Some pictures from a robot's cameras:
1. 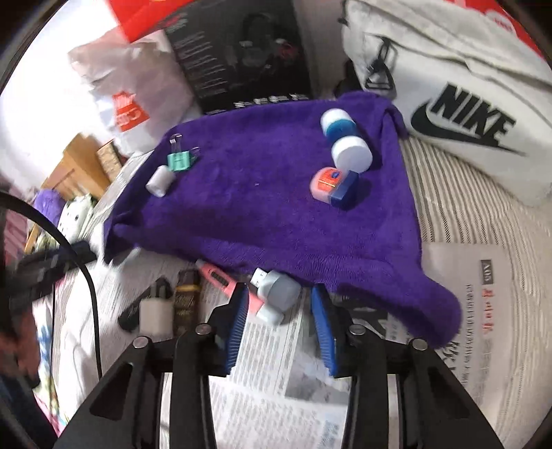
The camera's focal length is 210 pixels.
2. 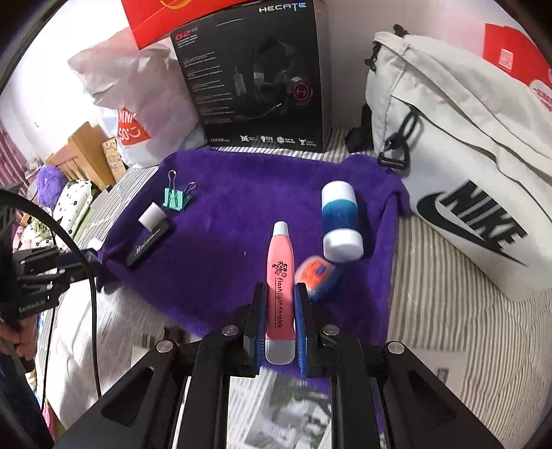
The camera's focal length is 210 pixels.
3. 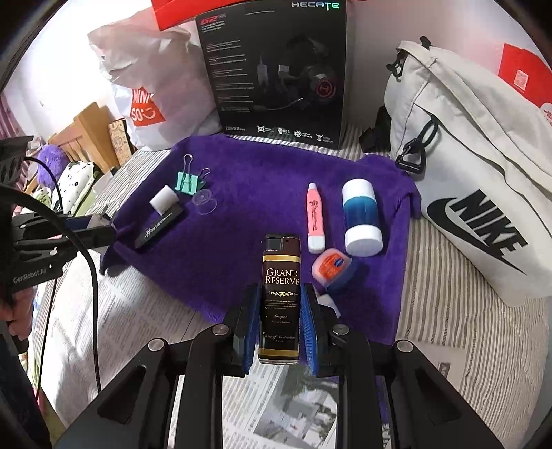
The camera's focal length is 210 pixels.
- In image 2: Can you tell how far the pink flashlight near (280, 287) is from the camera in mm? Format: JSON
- {"result_mm": 118}
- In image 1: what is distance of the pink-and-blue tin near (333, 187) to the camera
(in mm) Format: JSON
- {"result_mm": 163}
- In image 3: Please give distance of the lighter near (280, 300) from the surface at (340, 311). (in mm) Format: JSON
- {"result_mm": 84}
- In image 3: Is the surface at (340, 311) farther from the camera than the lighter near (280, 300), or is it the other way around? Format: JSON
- {"result": "surface at (340, 311)"}
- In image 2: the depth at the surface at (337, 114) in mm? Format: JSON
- {"result_mm": 324}
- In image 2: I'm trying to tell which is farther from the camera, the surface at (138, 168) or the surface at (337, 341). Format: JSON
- {"result": "surface at (138, 168)"}
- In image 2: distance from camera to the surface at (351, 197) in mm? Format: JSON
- {"result_mm": 197}
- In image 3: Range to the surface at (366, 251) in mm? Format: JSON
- {"result_mm": 188}
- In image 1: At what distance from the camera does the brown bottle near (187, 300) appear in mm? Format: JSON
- {"result_mm": 157}
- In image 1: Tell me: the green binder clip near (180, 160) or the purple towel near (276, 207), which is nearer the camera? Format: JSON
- {"result": "purple towel"}
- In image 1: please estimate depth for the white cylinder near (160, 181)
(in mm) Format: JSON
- {"result_mm": 239}
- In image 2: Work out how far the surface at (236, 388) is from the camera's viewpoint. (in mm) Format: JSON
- {"result_mm": 146}
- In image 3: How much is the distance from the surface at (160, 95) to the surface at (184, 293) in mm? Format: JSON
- {"result_mm": 286}
